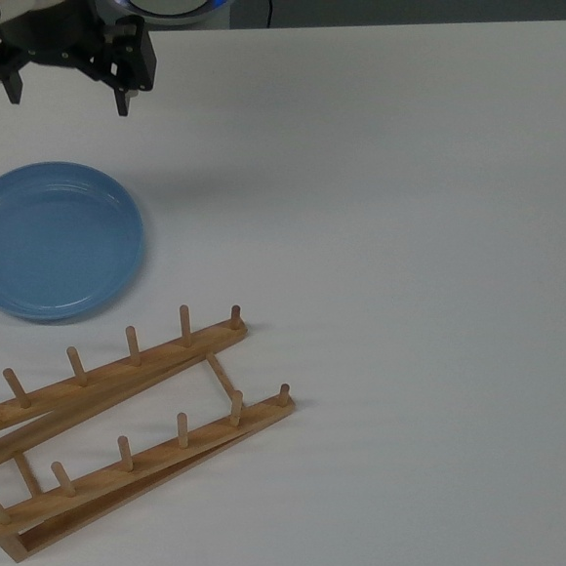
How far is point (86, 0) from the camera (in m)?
0.615
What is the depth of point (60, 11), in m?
0.595
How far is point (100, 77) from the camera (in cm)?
68.4
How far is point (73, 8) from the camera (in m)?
0.602
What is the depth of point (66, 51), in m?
0.655
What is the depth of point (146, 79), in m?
0.688
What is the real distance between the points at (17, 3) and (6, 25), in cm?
5.1
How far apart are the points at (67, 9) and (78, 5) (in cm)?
1.0
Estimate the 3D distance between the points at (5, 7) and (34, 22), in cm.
3.8
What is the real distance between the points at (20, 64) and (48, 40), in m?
0.074
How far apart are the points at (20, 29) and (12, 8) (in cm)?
4.3
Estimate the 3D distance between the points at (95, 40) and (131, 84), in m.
0.060
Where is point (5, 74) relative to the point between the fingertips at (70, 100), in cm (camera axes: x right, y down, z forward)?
-4.4, -0.7, -4.5
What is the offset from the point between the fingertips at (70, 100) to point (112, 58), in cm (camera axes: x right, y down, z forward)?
4.4, -1.9, -5.1
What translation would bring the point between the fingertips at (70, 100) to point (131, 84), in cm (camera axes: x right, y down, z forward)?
5.8, 0.0, -4.4
